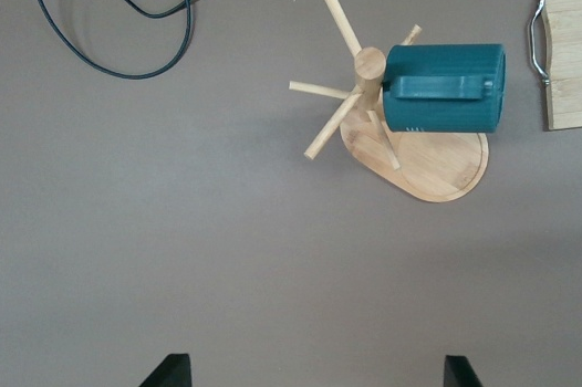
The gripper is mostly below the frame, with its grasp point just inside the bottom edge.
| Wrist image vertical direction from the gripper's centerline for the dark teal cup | Up. |
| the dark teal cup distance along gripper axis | 19.3 cm. |
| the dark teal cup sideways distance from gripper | Right by 8.7 cm. |
